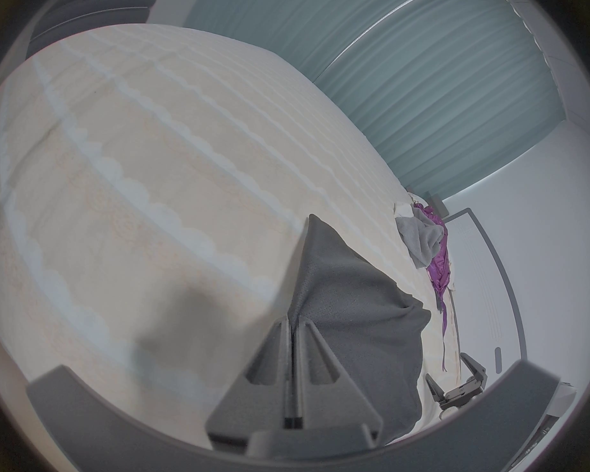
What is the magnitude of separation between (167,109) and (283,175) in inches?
5.87

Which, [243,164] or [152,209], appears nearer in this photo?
[152,209]

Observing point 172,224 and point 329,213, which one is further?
point 329,213

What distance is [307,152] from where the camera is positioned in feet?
0.84

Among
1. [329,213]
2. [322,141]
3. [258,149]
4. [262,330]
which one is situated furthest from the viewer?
[322,141]

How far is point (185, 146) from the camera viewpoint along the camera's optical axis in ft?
0.39

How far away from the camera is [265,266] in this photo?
0.413 feet

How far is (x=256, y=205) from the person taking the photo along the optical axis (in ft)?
0.47

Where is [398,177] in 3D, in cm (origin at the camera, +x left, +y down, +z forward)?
(-103.2, -58.4, 144.9)

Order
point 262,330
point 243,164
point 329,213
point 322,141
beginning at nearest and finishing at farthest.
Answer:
1. point 262,330
2. point 243,164
3. point 329,213
4. point 322,141

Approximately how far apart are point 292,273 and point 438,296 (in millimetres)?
735

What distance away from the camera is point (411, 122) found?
1046 mm

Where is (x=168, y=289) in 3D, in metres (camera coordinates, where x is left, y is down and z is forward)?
(0.072, 0.030, 0.077)

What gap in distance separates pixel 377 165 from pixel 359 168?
38.3 cm

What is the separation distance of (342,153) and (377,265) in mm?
286

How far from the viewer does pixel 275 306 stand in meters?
0.12

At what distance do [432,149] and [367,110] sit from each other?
69.8 centimetres

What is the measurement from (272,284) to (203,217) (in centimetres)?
7.1

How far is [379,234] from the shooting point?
31.1 centimetres

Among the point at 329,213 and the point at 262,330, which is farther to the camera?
the point at 329,213

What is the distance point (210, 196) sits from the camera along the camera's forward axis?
118 mm

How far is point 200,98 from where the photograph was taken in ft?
0.50

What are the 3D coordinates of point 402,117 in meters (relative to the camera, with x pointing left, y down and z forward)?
(-0.902, -0.988, 1.047)
